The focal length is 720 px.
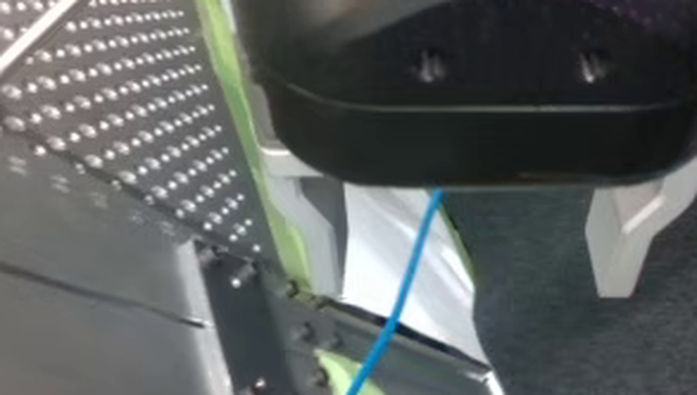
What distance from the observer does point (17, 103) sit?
333 mm

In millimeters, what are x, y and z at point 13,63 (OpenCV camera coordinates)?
(-129, -51, 298)

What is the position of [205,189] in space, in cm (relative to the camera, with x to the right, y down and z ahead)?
(-8.2, -0.4, 42.7)

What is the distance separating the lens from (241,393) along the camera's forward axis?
1.060 feet

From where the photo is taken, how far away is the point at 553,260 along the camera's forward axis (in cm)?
74.1

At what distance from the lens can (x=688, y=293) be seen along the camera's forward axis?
631mm

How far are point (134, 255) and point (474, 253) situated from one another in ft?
2.018

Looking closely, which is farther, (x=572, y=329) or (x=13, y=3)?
(x=572, y=329)

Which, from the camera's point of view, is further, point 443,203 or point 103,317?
point 443,203

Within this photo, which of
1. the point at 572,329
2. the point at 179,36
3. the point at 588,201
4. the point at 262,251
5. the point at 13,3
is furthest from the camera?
the point at 588,201

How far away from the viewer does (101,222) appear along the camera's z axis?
330 millimetres

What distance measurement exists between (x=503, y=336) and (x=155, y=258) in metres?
0.462

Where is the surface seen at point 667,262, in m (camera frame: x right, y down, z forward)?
(0.297, 0.060, 0.649)

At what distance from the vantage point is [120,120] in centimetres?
39.6

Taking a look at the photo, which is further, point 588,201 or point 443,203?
point 443,203

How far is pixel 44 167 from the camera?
0.321 metres

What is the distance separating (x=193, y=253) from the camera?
36.6 cm

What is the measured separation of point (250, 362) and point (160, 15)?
11.26 inches

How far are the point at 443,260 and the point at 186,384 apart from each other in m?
0.534

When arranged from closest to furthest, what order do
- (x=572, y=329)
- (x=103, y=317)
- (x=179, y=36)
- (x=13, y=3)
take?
(x=103, y=317), (x=13, y=3), (x=179, y=36), (x=572, y=329)

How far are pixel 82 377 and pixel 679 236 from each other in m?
0.558

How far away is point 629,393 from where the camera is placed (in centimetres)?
63.3

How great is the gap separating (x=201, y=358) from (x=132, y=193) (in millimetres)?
90
